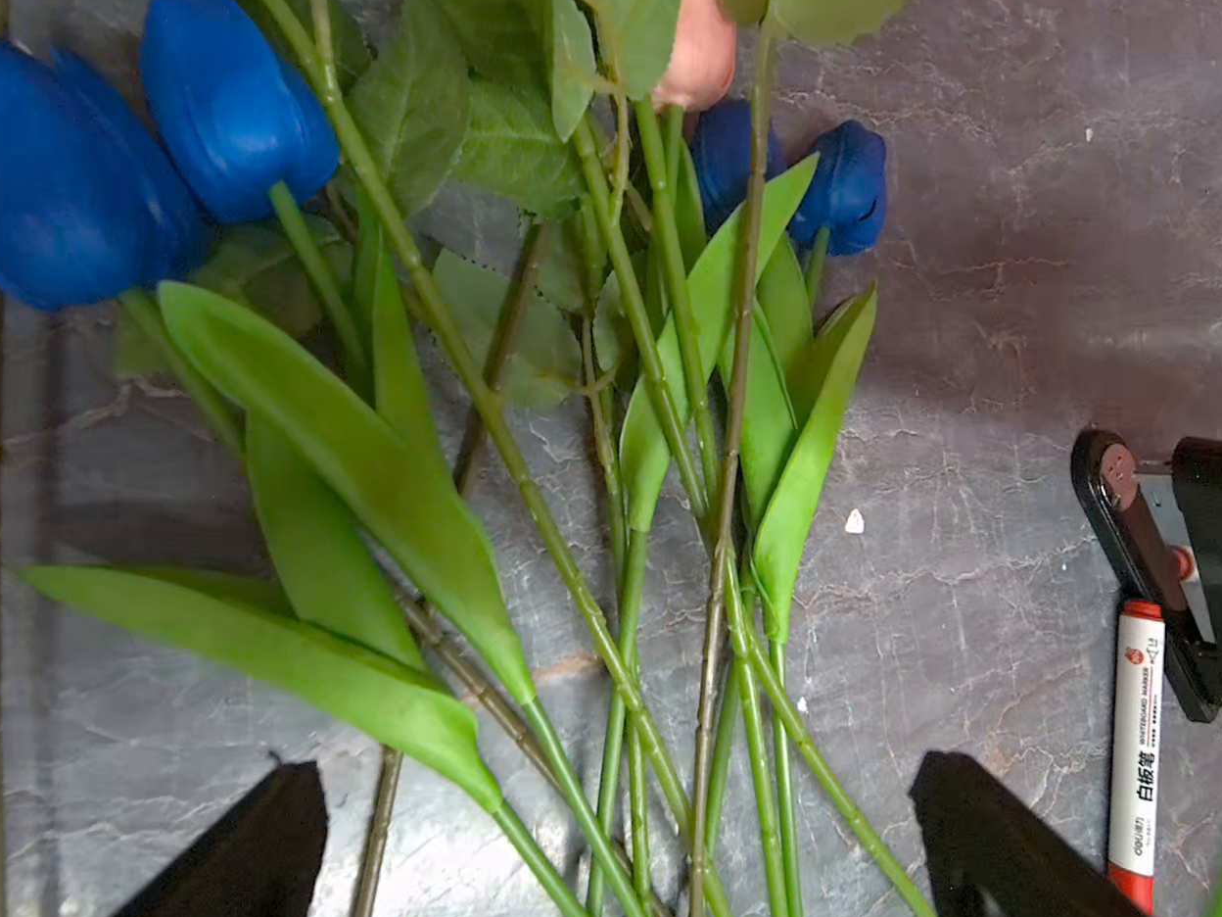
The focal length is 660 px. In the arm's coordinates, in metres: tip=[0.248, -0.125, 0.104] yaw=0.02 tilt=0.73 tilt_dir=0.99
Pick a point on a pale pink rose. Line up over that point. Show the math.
Pale pink rose: at (698, 75)
Where the gripper would land: (486, 671)
Offset right in the picture ~ 0.058 m
Offset up in the picture ~ 0.156 m
Picture right, in the arm's axes = (cos(yaw), sin(yaw)) = (cos(0.02), sin(0.02)) = (1.000, 0.020)
Picture up, in the arm's axes = (-sin(yaw), cos(yaw)) = (-0.020, 1.000)
Move = offset right * picture right + offset up * picture up = 0.058 * (1.000, 0.020) + 0.156 * (-0.020, 1.000) = (0.055, 0.157) m
Target = tip + move = (0.248, -0.125) + (0.055, 0.157) = (0.303, 0.032) m
Distance to move = sqrt(0.055**2 + 0.157**2) = 0.166 m
Lined up already (within 0.02 m)? 0.166 >= 0.02, so no
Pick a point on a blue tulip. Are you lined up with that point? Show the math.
Blue tulip: at (77, 215)
Where the gripper would land: (486, 671)
Offset right in the picture ~ -0.079 m
Offset up in the picture ~ 0.084 m
Picture right, in the arm's axes = (cos(yaw), sin(yaw)) = (cos(0.02), sin(0.02)) = (1.000, 0.020)
Picture up, in the arm's axes = (-sin(yaw), cos(yaw)) = (-0.020, 1.000)
Move = offset right * picture right + offset up * picture up = -0.079 * (1.000, 0.020) + 0.084 * (-0.020, 1.000) = (-0.081, 0.082) m
Target = tip + move = (0.248, -0.125) + (-0.081, 0.082) = (0.167, -0.043) m
Distance to move = sqrt((-0.081)**2 + 0.082**2) = 0.115 m
Lined up (within 0.02 m)? 0.115 >= 0.02, so no
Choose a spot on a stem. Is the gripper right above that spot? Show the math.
Stem: at (136, 301)
Where the gripper would land: (486, 671)
Offset right in the picture ~ -0.074 m
Offset up in the picture ~ 0.074 m
Picture right, in the arm's axes = (cos(yaw), sin(yaw)) = (cos(0.02), sin(0.02)) = (1.000, 0.020)
Picture up, in the arm's axes = (-sin(yaw), cos(yaw)) = (-0.020, 1.000)
Move = offset right * picture right + offset up * picture up = -0.074 * (1.000, 0.020) + 0.074 * (-0.020, 1.000) = (-0.075, 0.073) m
Target = tip + move = (0.248, -0.125) + (-0.075, 0.073) = (0.173, -0.052) m
Distance to move = sqrt((-0.075)**2 + 0.073**2) = 0.105 m
Lined up (within 0.02 m)? 0.105 >= 0.02, so no
